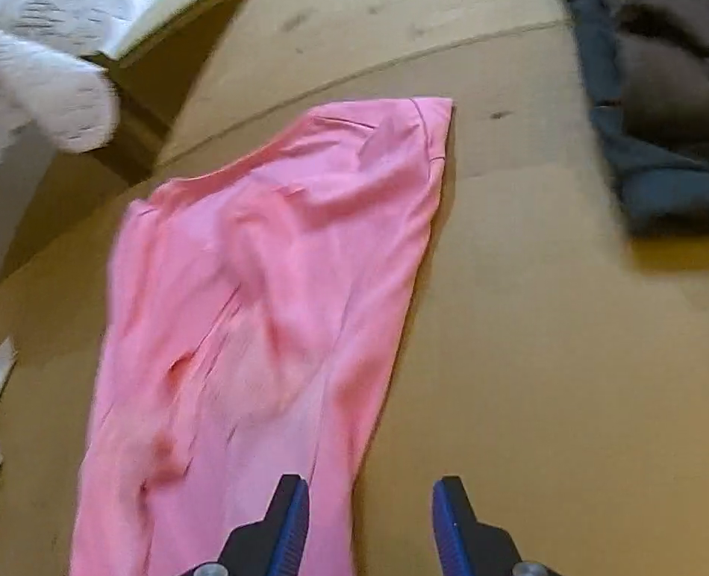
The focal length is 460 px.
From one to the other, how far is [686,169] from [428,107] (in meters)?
0.145

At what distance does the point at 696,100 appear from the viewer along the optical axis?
0.142 meters

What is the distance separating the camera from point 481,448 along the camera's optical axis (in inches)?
6.10

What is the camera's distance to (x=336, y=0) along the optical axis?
0.426 metres

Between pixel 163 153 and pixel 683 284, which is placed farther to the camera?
pixel 163 153

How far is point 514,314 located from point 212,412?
15.5cm

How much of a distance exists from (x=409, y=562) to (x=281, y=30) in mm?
498

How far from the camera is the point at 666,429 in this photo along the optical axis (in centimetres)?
12.4

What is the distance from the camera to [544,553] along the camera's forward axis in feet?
0.411

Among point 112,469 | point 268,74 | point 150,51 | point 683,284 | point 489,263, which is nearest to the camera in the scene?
point 683,284

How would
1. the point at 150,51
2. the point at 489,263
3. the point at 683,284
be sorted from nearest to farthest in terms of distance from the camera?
1. the point at 683,284
2. the point at 489,263
3. the point at 150,51

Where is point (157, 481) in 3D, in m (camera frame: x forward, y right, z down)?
(0.221, -0.111, 0.102)

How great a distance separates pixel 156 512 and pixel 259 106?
1.045ft

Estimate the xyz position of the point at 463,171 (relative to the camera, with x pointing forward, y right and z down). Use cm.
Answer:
(22.1, 5.3, -5.9)

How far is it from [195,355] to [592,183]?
0.734 ft

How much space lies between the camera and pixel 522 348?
0.166m

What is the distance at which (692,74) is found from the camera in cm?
14.1

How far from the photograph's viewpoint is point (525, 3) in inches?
10.86

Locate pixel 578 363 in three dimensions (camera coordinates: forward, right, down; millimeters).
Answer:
(152, 81, 25)

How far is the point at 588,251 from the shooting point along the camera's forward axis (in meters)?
0.170

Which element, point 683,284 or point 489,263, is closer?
point 683,284

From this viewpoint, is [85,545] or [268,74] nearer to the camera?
[85,545]

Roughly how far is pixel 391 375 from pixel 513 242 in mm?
77
